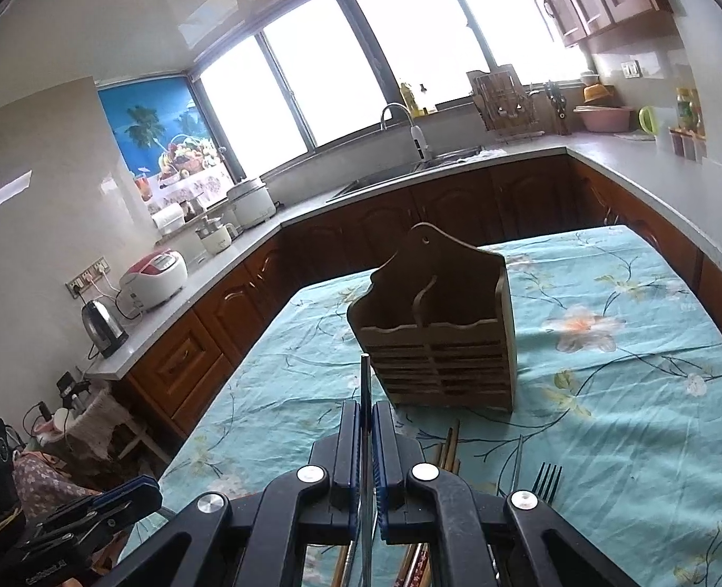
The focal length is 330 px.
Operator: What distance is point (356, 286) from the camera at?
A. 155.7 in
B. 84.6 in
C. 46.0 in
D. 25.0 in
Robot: D. 25.0 in
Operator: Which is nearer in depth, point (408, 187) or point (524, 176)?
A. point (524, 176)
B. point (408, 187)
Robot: A. point (524, 176)
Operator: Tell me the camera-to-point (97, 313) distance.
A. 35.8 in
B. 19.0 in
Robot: A. 35.8 in
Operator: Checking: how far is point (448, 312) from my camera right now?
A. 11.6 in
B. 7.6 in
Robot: A. 11.6 in
